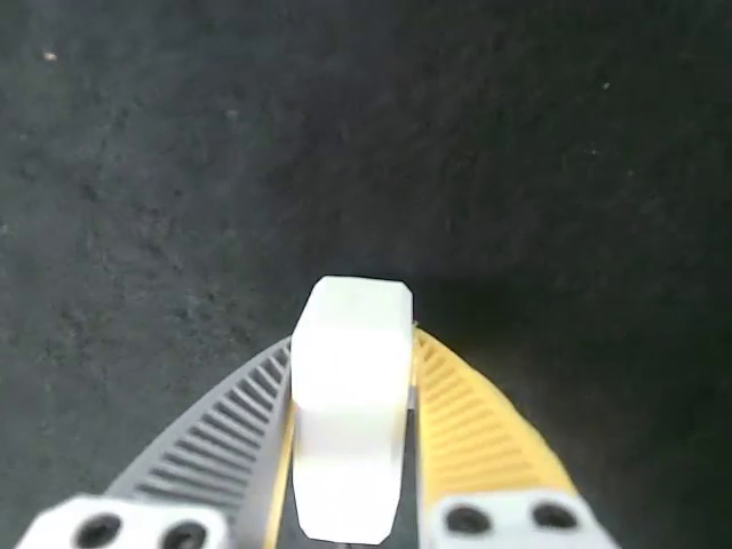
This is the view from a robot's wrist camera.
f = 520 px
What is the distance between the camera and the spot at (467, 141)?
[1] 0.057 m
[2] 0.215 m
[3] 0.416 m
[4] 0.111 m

[4] 0.111 m

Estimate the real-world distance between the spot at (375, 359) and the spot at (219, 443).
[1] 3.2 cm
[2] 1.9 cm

[1] 3.2 cm

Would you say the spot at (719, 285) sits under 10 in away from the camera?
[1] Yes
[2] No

[1] Yes

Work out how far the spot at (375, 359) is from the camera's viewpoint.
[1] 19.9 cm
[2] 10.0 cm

[2] 10.0 cm

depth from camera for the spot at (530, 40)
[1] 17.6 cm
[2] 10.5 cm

[2] 10.5 cm

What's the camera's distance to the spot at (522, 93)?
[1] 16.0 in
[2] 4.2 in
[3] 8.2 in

[2] 4.2 in

